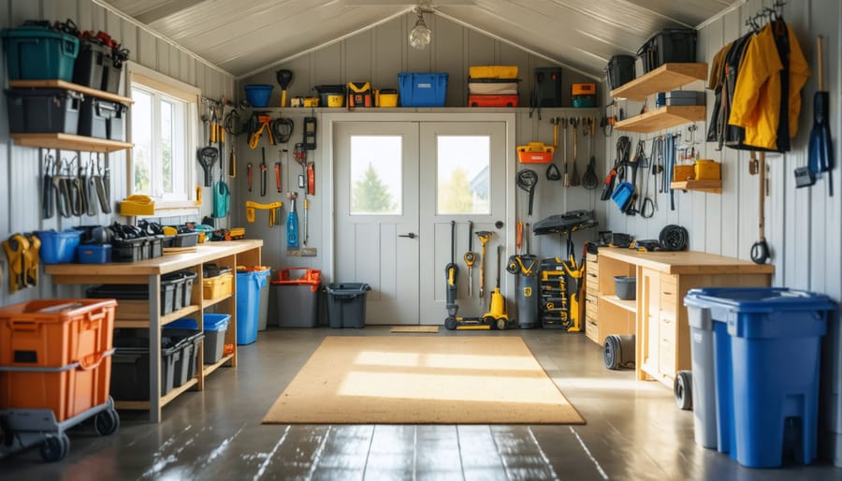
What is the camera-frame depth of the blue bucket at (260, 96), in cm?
880.5
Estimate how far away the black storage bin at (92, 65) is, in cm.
479.7
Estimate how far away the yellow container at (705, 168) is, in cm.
573.4
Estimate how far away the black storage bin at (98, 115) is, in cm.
491.8
